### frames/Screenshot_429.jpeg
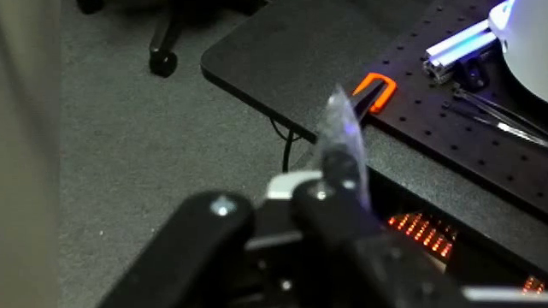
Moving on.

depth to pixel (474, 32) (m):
0.57
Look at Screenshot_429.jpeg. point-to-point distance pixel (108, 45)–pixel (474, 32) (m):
1.43
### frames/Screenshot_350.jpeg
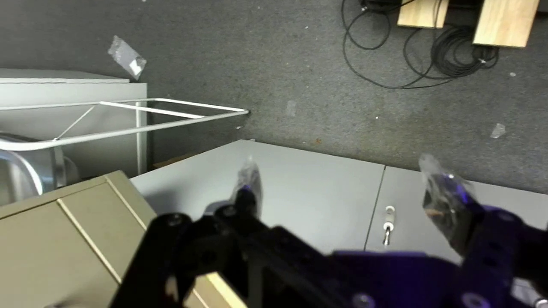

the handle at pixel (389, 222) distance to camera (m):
0.70
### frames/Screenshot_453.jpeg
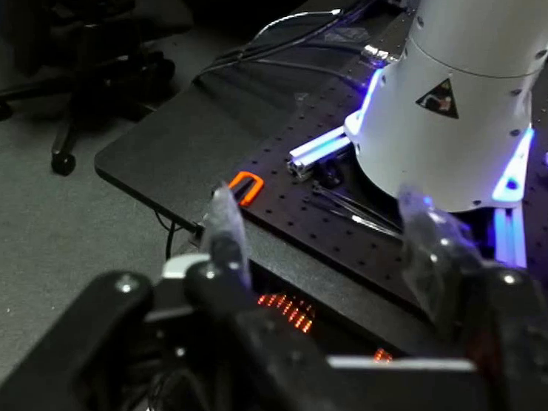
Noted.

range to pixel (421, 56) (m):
0.46
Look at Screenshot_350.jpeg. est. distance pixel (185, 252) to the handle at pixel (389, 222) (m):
0.67
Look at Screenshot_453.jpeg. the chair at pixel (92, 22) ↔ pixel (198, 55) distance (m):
0.70
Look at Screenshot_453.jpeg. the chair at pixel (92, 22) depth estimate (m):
1.35
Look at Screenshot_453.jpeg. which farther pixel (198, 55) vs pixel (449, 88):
pixel (198, 55)
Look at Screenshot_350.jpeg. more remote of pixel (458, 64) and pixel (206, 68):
pixel (206, 68)
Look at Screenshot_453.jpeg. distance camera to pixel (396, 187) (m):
0.55
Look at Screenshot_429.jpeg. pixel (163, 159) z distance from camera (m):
1.55
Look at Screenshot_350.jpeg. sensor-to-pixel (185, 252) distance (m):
0.10
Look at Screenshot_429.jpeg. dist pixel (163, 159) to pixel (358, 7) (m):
0.99
